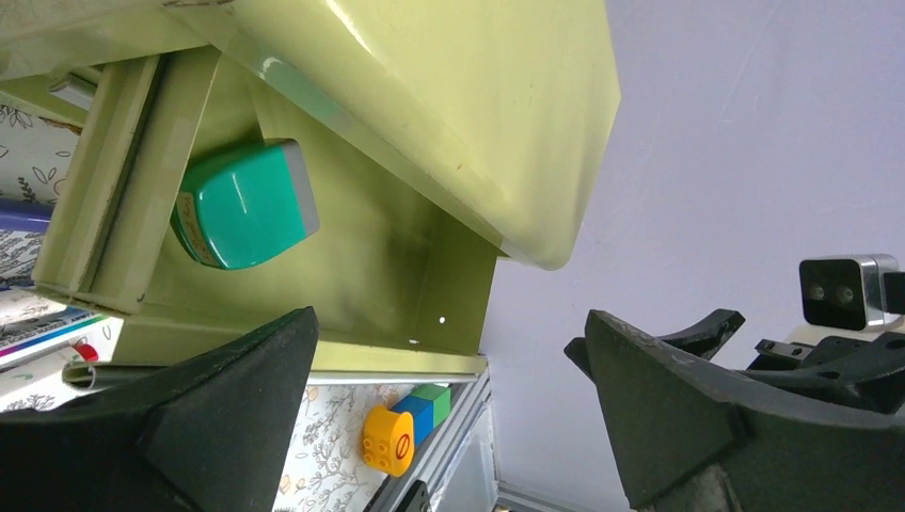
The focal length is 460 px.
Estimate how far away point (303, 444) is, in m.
0.36
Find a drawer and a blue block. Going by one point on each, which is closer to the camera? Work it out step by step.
Drawer: pixel (391, 272), depth ≈ 30.3 cm
Blue block: pixel (413, 404), depth ≈ 47.4 cm
Depths: 30.3 < 47.4
Closer to the camera: drawer
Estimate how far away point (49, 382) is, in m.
0.20
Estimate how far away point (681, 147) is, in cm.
45.7
